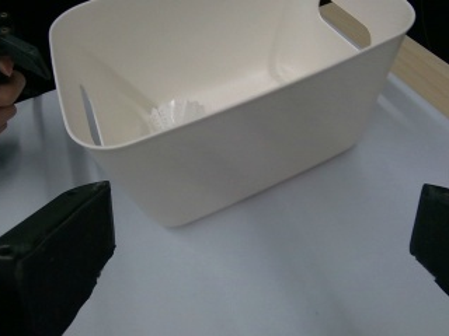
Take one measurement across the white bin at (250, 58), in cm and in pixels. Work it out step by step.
Physical size ≈ 24.7 cm
Opposite edges: (63, 113), (369, 113)
Apparent size = 369 - 63 = 306 px
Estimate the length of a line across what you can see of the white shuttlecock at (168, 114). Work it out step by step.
Physical size ≈ 6.4 cm
Opposite edges: (151, 121), (200, 104)
Apparent size = sqrt((200 - 151)^2 + (121 - 104)^2) = 52 px
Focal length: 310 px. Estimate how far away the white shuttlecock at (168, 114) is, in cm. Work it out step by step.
Depth = focal length * physical size / apparent size = 310 * 6.4 / 52 = 38.2 cm
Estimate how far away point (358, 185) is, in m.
0.31
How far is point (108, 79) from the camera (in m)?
0.32
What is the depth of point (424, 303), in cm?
24.6
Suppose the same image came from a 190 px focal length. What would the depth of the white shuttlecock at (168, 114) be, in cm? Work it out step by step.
Depth = focal length * physical size / apparent size = 190 * 6.4 / 52 = 23.4 cm
